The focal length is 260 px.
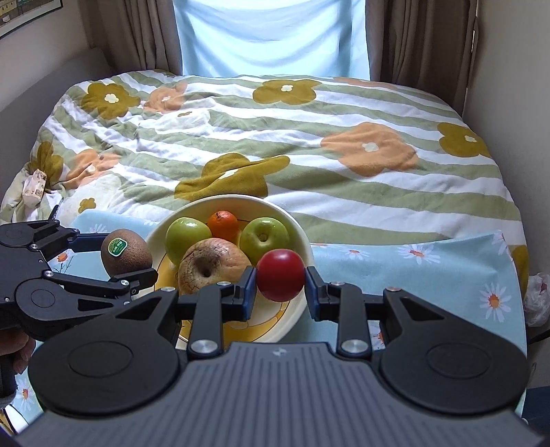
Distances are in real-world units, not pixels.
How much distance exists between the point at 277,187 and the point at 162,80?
3.599 feet

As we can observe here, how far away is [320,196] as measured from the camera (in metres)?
0.584

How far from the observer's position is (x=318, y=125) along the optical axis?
785 mm

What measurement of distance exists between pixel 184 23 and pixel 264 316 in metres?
1.614

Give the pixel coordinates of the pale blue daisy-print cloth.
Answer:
[430, 272]

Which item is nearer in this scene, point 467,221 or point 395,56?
point 467,221

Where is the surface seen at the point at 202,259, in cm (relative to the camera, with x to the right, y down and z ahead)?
(-6.6, 4.1, 21.4)

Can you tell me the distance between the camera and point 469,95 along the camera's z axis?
2.944 ft

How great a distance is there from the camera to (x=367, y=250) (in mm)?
294

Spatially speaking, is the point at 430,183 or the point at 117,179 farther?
the point at 117,179

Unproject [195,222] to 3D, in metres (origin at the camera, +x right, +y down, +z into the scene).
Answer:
(-0.087, 0.011, 0.261)

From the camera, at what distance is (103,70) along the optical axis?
1.146m

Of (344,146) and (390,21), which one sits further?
(390,21)

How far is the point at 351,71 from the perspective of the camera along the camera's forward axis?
1248 mm

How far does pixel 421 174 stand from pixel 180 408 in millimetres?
707

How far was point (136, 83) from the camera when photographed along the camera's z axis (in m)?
1.119

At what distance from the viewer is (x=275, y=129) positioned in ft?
2.589

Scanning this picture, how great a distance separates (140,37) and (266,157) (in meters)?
1.209

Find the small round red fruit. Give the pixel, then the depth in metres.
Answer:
[280, 275], 0.130 metres

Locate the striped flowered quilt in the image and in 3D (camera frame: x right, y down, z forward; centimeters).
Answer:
(309, 138), at (9.5, -22.4, 74.7)
